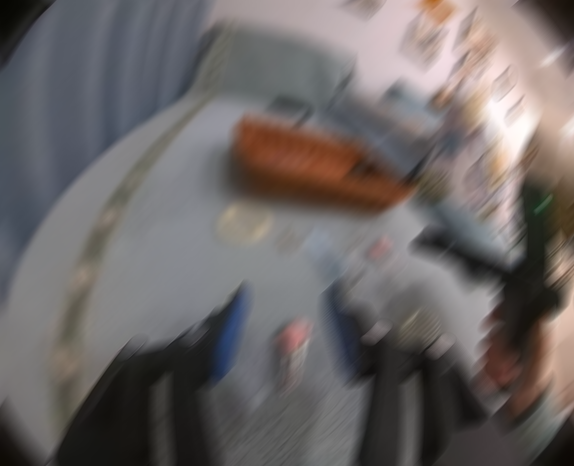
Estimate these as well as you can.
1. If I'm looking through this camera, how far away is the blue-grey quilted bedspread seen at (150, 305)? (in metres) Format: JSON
{"answer_m": 0.147}
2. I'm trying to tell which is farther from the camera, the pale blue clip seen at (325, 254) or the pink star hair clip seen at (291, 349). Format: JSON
{"answer": "pale blue clip"}
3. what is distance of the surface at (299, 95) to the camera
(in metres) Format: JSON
{"answer_m": 0.981}
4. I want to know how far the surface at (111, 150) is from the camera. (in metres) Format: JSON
{"answer_m": 0.313}
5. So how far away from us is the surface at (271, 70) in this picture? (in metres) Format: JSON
{"answer_m": 0.884}
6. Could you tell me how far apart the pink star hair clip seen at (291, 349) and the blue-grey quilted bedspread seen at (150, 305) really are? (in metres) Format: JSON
{"answer_m": 0.119}
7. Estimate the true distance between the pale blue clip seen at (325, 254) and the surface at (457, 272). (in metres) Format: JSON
{"answer_m": 0.310}
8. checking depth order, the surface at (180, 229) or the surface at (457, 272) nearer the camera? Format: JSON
{"answer": "surface at (180, 229)"}
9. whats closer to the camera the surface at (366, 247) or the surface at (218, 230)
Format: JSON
{"answer": "surface at (218, 230)"}
